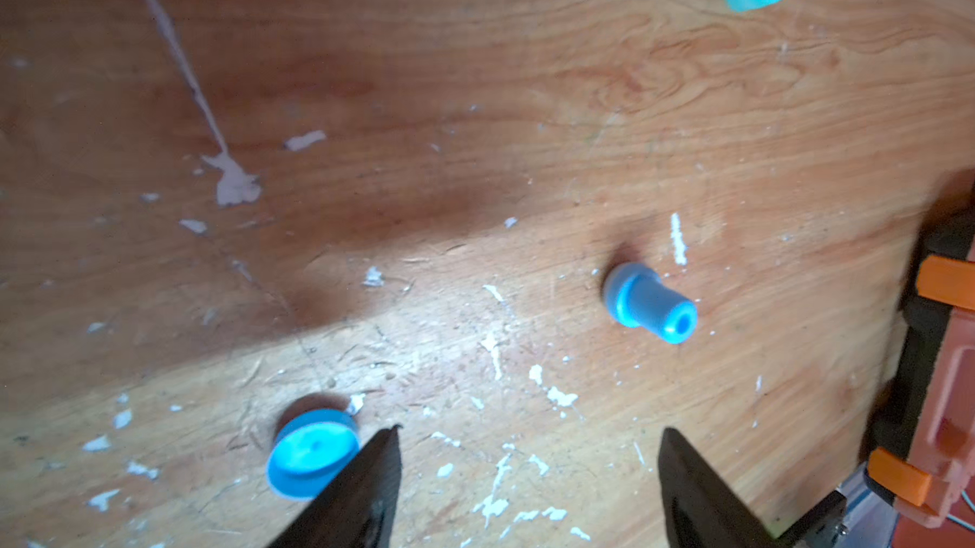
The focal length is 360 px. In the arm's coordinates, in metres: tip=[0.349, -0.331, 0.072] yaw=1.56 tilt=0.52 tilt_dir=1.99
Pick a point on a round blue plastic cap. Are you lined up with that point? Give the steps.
Round blue plastic cap: pixel (315, 443)
Where the gripper would land: (463, 349)
Gap right in the picture ~ -0.052 m
Gap up in the picture ~ -0.019 m
Picture right, in the arm's axes = (cos(yaw), sin(yaw)) = (cos(1.56), sin(1.56)) = (0.011, 1.000)
Picture up, in the arm's axes = (-sin(yaw), cos(yaw)) = (-1.000, 0.011)
Move = gap right * picture right + gap up * picture up = -0.052 * (0.011, 1.000) + (-0.019) * (-1.000, 0.011) = (0.018, -0.052) m
New position = tip + move = (0.349, -0.331) + (0.018, -0.052) = (0.367, -0.383) m
Distance to move = sqrt(0.018**2 + (-0.052)**2) = 0.055 m
Lined up (within 0.02 m)? 0.055 >= 0.02, so no
